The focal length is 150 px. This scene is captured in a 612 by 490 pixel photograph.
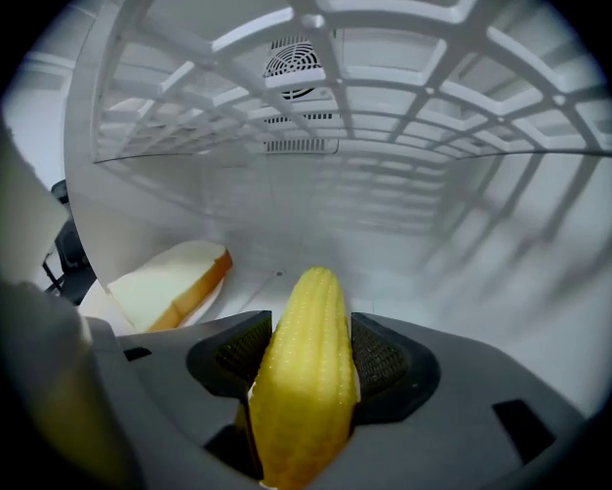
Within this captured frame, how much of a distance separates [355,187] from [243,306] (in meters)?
0.163

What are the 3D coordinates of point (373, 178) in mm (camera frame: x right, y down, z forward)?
(67, -67, 132)

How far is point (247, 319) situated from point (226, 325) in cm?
1.3

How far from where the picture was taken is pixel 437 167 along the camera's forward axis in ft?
0.332

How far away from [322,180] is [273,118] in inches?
3.76

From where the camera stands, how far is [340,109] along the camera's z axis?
0.371 ft

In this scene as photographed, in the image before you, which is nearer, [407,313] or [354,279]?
[407,313]

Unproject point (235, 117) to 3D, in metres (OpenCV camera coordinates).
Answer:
(-0.095, -0.169, 0.148)

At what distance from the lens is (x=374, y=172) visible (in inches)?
5.11

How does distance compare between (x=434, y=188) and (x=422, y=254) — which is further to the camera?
(x=422, y=254)

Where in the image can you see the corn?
(303,378)

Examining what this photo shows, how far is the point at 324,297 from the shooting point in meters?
0.107

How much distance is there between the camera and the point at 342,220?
0.521ft

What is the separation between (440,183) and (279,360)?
0.626 ft

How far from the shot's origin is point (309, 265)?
0.189 metres

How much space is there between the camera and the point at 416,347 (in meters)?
0.045

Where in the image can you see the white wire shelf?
(387, 55)

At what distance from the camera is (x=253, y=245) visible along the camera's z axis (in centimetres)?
21.1

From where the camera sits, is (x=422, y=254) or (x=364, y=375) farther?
(x=422, y=254)
